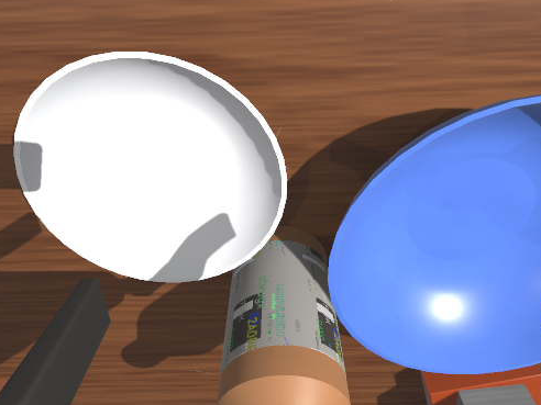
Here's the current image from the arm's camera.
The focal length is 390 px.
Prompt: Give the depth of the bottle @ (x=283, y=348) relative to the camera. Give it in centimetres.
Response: 18.9 centimeters

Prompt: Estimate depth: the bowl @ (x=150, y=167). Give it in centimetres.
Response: 23.6 centimeters

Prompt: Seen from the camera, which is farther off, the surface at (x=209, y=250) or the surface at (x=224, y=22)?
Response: the surface at (x=209, y=250)

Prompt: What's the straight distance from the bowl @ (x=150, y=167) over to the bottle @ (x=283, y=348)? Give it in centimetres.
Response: 12.8 centimeters

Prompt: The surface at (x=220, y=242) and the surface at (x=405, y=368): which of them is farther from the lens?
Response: the surface at (x=405, y=368)

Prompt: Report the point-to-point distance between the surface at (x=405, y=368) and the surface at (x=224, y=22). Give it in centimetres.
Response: 32.0 centimeters

